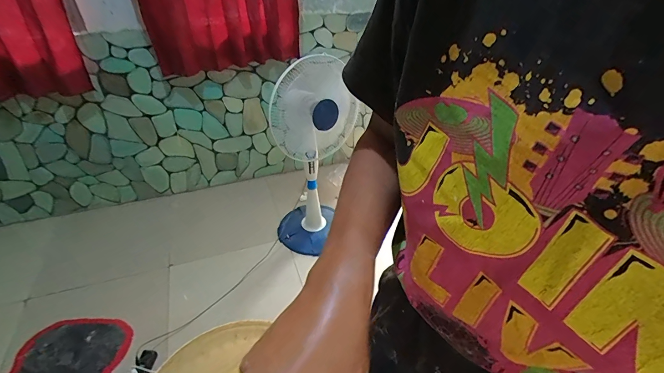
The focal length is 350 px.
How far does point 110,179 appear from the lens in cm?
188.9

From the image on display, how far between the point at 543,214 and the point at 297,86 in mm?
1237

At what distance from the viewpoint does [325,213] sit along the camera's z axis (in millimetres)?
2023

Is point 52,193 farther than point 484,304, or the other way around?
point 52,193

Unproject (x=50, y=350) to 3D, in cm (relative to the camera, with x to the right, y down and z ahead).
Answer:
(-107.0, 62.3, 133.5)

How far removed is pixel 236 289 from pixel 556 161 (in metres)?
1.634

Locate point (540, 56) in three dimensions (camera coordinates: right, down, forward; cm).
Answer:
(11.2, -7.0, 18.9)

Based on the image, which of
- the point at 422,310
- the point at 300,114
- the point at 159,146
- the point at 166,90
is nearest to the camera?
the point at 422,310

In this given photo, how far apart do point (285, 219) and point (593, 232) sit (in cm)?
178.9

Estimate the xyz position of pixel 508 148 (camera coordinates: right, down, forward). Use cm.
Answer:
(10.4, -2.3, 20.7)

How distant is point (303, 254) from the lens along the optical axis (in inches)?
70.87

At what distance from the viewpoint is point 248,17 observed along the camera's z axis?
5.966 ft

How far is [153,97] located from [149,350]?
1143mm

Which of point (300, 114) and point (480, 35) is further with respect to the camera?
point (300, 114)

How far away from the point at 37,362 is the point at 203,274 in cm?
64.7

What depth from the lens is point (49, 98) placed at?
1539 mm

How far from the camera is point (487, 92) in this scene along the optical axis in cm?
21.6

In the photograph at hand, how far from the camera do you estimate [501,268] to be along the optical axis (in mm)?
253

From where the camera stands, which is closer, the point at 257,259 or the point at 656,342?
the point at 656,342

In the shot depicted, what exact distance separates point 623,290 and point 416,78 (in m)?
0.181

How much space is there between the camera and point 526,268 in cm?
23.7

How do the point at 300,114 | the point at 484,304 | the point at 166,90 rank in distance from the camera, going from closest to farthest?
the point at 484,304, the point at 300,114, the point at 166,90

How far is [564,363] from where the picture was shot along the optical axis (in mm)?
234
